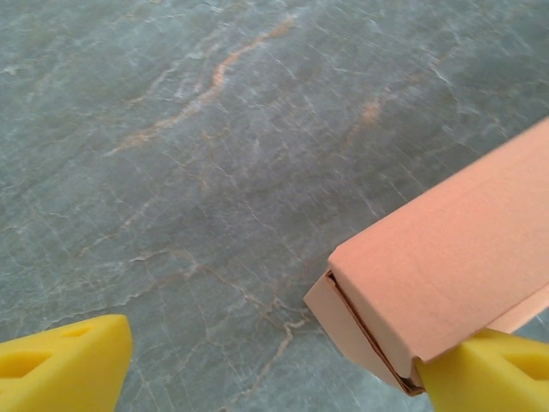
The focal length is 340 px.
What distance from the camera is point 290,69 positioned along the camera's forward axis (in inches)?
9.80

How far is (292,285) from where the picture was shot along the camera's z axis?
7.84 inches

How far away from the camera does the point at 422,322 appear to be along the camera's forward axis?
0.261 feet

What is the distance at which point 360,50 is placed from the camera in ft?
0.83

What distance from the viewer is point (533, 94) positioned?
0.23m

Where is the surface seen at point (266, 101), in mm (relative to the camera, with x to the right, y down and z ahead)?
(-3, -75, 241)

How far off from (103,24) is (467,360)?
12.73 inches

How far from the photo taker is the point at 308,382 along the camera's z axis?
0.18 meters

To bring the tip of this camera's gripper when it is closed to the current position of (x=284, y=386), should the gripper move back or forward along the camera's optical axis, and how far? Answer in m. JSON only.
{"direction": "forward", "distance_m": 0.088}

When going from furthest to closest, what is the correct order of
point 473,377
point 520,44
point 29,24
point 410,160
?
point 29,24 > point 520,44 > point 410,160 > point 473,377

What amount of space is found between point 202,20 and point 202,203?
15.6 cm

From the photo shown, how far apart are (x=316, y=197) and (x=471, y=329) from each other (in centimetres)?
14.4

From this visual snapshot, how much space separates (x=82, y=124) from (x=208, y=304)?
159 mm

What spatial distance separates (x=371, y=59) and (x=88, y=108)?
0.21 meters

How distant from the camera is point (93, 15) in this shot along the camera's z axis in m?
0.28

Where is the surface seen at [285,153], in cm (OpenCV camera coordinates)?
(1.0, -3.6, 22.7)

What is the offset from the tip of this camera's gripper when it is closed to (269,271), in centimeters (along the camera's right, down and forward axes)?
(-0.2, 0.4, 10.9)

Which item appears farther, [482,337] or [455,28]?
[455,28]

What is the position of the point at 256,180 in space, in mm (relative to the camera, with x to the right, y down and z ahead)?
(-9, -17, 222)

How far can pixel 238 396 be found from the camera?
0.595 ft

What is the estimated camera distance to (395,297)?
0.08 m

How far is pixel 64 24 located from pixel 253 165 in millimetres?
204

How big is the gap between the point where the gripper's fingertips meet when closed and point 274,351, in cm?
10.5

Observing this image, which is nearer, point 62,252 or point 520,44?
point 62,252

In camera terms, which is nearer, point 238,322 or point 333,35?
point 238,322

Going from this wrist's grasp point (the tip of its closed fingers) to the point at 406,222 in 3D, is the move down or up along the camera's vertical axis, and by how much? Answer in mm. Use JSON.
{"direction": "up", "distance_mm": 30}

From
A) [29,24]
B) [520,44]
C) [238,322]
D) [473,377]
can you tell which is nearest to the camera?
[473,377]
